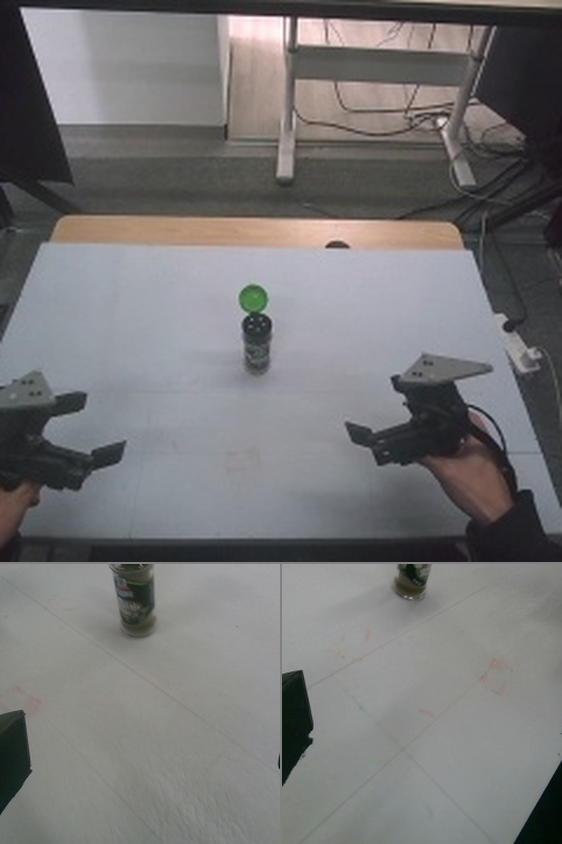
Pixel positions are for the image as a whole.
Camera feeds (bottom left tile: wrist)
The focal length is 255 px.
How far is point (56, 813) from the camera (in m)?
0.19
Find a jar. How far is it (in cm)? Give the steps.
Pixel: (134, 601)
Opposite edges: (118, 601), (154, 599)
Apparent span = √((154 - 118)² + (601 - 599)²) = 36 px
Real span ≈ 3.5 cm
Distance from the camera = focal length · real span / apparent span = 255 · 3.5 / 36 = 24.8 cm
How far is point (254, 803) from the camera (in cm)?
17.6
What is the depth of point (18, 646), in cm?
29.2
